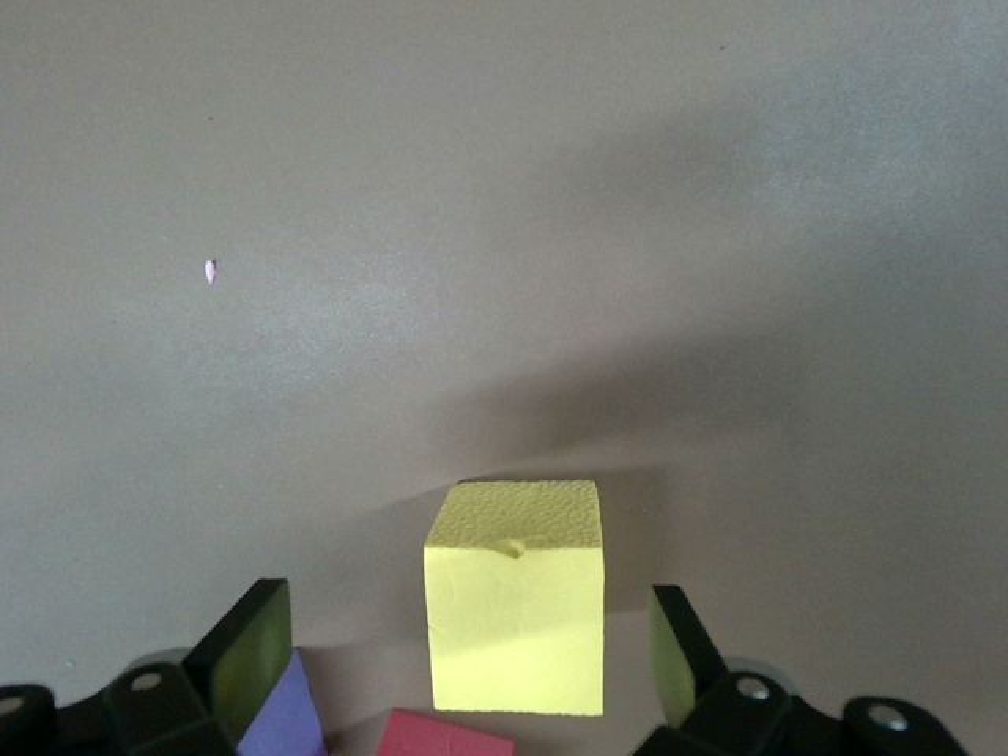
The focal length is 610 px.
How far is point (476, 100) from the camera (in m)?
0.223
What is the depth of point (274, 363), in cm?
25.1
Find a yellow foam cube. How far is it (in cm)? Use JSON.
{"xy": [512, 550], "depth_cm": 20.0}
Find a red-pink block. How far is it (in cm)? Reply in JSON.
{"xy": [411, 733], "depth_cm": 27.4}
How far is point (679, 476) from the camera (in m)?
0.249
